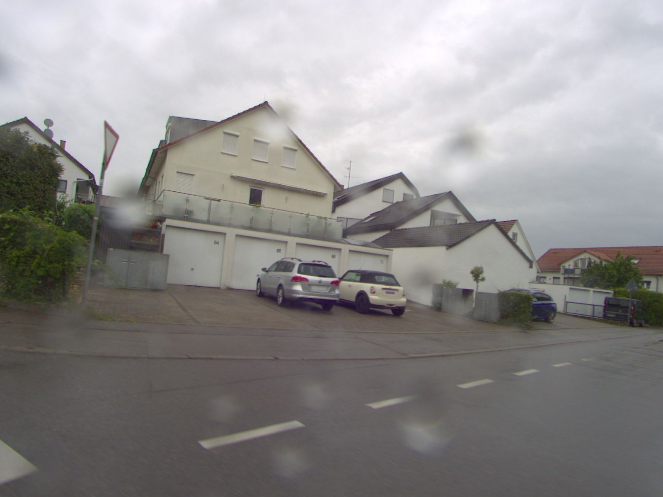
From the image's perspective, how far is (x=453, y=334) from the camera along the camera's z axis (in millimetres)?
11039

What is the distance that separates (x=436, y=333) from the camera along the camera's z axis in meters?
10.9

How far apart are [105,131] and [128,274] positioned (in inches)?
245

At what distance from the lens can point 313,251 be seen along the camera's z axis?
62.5ft

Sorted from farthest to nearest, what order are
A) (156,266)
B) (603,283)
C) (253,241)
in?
1. (603,283)
2. (253,241)
3. (156,266)

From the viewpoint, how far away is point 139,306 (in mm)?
8945

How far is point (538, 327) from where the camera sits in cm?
1720

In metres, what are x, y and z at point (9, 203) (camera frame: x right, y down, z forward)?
(-8.31, -1.13, 10.37)

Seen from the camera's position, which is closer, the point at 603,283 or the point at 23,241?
the point at 23,241

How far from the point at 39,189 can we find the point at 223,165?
39.4 ft

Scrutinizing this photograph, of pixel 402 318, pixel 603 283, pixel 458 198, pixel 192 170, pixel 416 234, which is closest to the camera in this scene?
pixel 402 318

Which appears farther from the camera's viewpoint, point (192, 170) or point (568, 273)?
point (568, 273)

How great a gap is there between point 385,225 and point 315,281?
19.0m

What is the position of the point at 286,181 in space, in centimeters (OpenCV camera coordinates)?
(-264, -381, 2422)

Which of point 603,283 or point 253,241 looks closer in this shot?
point 253,241

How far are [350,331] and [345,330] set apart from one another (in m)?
0.16

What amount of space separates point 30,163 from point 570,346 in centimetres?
1605

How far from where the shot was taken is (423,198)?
3475 centimetres

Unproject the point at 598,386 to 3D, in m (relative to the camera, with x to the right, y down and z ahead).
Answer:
(4.68, 2.33, 7.22)

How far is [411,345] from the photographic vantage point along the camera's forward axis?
27.8 ft

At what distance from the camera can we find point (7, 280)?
665 centimetres

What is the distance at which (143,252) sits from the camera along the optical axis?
509 inches

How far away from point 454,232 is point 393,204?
1568 centimetres
